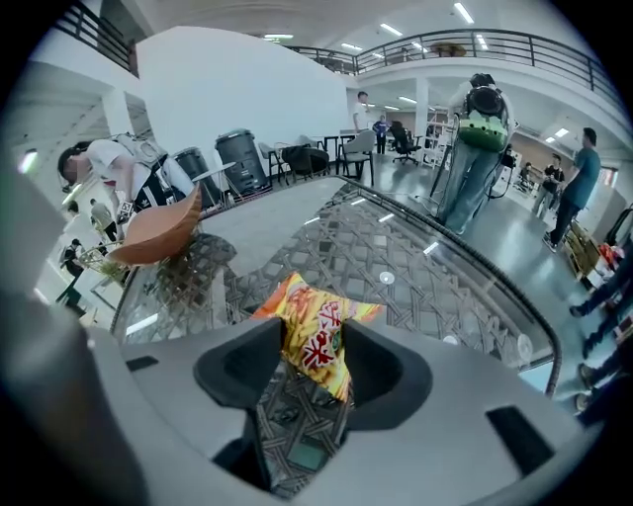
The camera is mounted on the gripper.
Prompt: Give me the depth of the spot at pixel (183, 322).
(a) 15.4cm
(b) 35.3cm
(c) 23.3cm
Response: (a)

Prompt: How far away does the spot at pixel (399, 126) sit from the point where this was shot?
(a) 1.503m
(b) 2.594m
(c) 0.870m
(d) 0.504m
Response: (b)

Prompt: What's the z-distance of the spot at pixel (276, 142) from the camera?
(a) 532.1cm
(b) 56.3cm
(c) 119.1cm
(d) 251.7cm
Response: (d)

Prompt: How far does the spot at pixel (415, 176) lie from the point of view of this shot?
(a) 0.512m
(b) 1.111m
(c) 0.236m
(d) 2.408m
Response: (d)

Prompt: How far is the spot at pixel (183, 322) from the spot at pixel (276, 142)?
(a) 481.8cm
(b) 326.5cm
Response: (b)

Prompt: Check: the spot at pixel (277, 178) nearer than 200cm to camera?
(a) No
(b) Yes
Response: (a)

